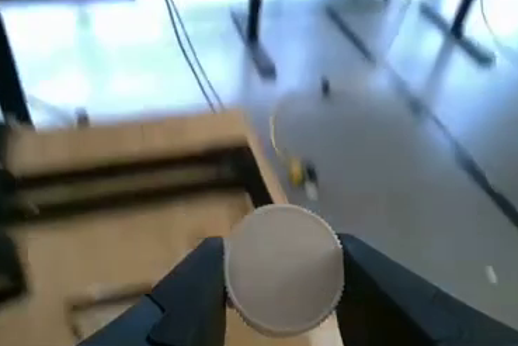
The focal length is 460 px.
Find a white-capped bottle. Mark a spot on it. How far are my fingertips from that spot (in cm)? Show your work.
Where the fingertips would meet: at (284, 255), depth ≈ 10.9 cm
White-capped bottle: at (282, 269), depth ≈ 9.6 cm
Forward = object depth − fingertip depth = 9.6 − 10.9 = -1.3 cm
Right of the fingertips ≈ -0.2 cm
Down from the fingertips ≈ 0.1 cm
Straight-line distance = √(forward² + right² + down²) = √((-1.3)² + (-0.2)² + 0.1²) = 1.3 cm
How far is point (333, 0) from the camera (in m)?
3.011
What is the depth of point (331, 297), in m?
0.095
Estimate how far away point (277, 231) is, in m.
0.099
